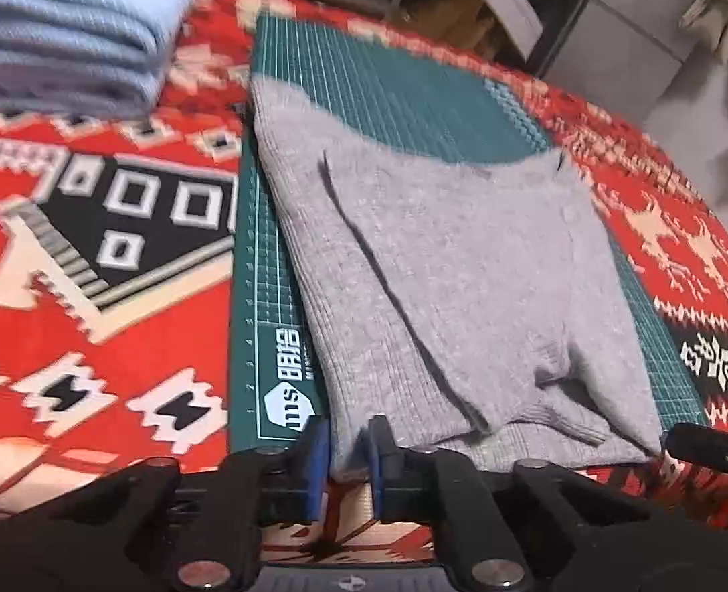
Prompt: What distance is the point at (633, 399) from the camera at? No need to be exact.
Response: 23 centimeters

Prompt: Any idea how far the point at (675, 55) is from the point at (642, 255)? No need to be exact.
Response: 161 centimeters

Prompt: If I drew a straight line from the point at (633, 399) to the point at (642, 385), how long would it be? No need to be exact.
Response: 2 centimeters

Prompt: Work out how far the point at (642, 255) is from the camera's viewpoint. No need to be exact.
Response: 39 centimeters

